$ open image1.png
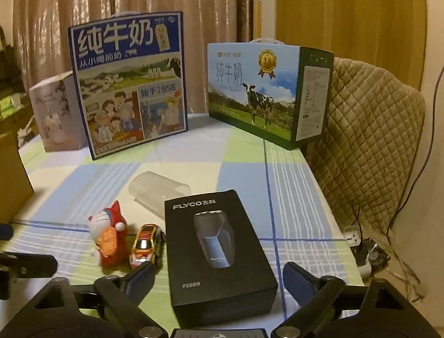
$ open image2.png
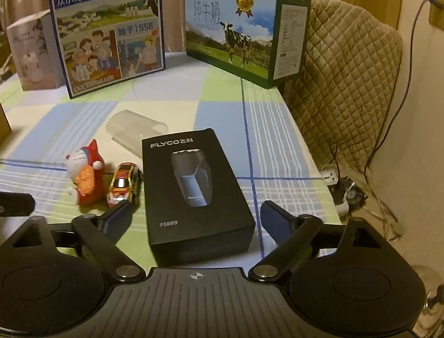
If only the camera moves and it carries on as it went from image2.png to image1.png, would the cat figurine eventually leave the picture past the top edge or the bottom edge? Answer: the bottom edge
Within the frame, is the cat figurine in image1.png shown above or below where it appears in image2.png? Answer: below
